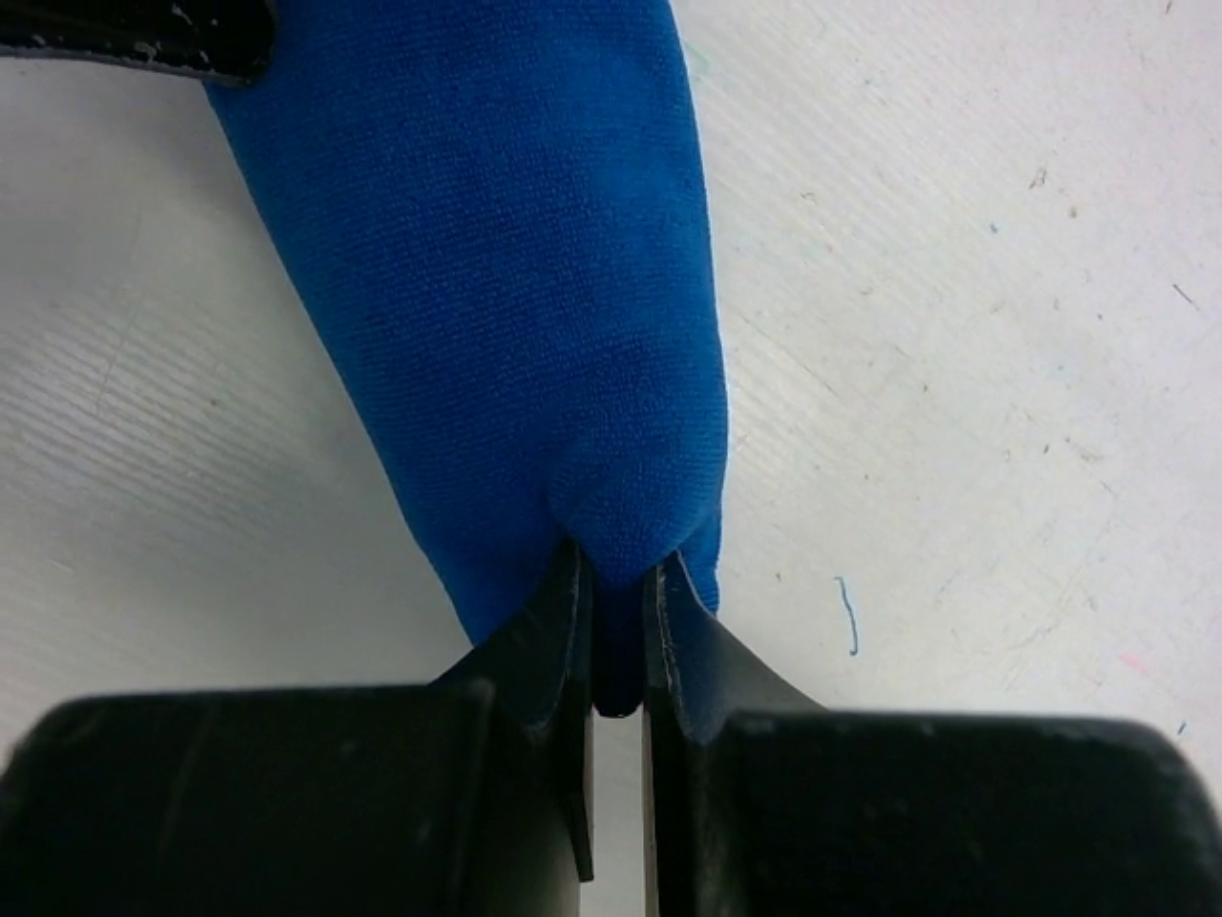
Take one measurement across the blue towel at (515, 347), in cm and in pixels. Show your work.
Actual size ≈ 6.9 cm
Edges: (337, 372), (714, 320)
Apparent size = √((714 - 337)² + (372 - 320)²) = 381 px
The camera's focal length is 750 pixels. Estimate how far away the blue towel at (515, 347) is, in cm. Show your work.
Distance from the camera = focal length · actual size / apparent size = 750 · 6.9 / 381 = 13.6 cm
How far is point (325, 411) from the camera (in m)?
0.170
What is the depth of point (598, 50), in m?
0.133
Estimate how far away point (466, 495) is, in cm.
13.4
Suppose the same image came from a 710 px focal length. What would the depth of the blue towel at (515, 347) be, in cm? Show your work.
Distance from the camera = focal length · actual size / apparent size = 710 · 6.9 / 381 = 12.9 cm
